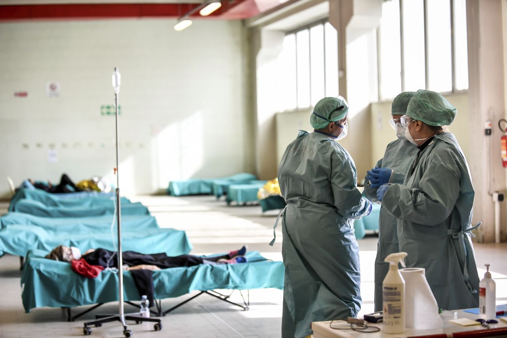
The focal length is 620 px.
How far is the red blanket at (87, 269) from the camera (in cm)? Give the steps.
Opposite edges: (71, 262), (99, 274)
Real span ≈ 25.3 cm
Span in pixels = sqrt((99 - 71)^2 + (274 - 262)^2) = 30 px
Distance from the camera = focal length * real span / span in pixels = 620 * 25.3 / 30 = 522.9 cm
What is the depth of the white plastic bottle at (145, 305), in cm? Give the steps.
Opposite edges: (143, 295), (145, 317)
Real span ≈ 18.4 cm
Span in pixels = sqrt((145 - 143)^2 + (317 - 295)^2) = 22 px
Distance from the camera = focal length * real span / span in pixels = 620 * 18.4 / 22 = 518.5 cm
